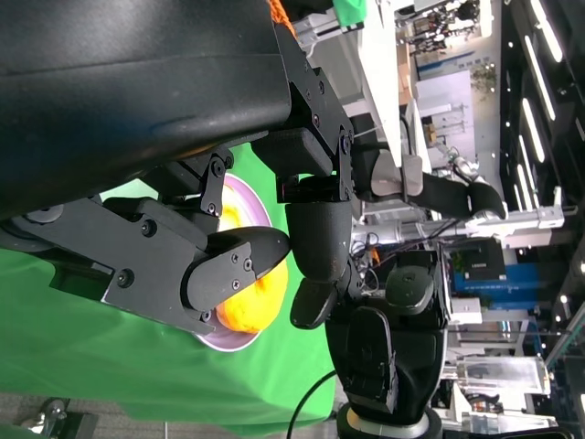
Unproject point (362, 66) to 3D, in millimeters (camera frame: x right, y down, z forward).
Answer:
(197, -472, 1093)

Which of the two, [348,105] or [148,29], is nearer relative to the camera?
[148,29]

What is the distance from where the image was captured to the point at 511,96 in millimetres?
5233

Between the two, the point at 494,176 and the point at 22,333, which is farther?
the point at 494,176

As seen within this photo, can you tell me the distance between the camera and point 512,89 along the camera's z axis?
518.7cm

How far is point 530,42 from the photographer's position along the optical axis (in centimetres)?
486.5

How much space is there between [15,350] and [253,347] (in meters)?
0.250

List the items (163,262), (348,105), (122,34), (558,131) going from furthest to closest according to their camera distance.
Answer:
(558,131) → (348,105) → (163,262) → (122,34)

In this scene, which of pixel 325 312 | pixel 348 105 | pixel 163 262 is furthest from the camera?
pixel 348 105

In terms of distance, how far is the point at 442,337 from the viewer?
29.9 centimetres

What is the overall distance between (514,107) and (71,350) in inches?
248.04

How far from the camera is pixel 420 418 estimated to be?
311 mm

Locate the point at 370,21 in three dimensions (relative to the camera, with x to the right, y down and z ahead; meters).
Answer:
(0.244, -0.669, 1.195)

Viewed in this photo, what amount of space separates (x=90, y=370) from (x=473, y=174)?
2316 mm

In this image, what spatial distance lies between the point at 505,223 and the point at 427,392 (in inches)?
94.41

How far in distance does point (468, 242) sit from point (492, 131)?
11.001 feet

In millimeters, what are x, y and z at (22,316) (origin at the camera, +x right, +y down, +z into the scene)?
(-221, 77, 282)

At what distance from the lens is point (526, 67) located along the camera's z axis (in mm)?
5001

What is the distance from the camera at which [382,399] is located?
255mm

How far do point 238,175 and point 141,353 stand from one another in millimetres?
244

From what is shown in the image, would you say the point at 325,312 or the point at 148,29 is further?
the point at 325,312

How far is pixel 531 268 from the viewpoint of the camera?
5.463m

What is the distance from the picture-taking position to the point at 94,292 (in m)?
0.087
